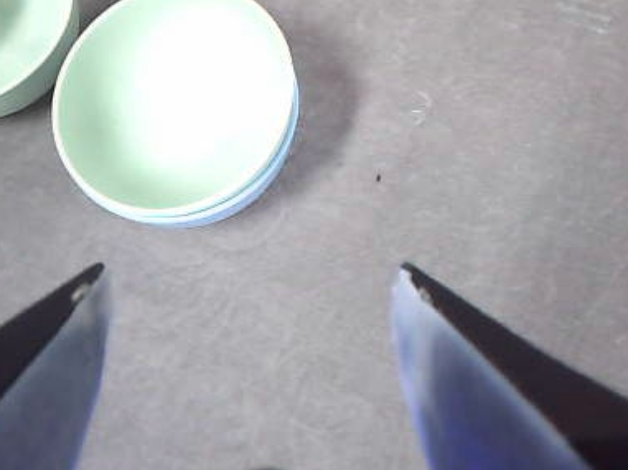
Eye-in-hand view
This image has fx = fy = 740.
1. What is the remaining forward travel for the fingers to reach the pale green bowl at pixel (177, 88)?
13.3 inches from the fingertips.
2. Tell me the sideways offset of the pale green bowl at pixel (177, 88) relative to the end effector.
Should be 1.9 inches to the left.
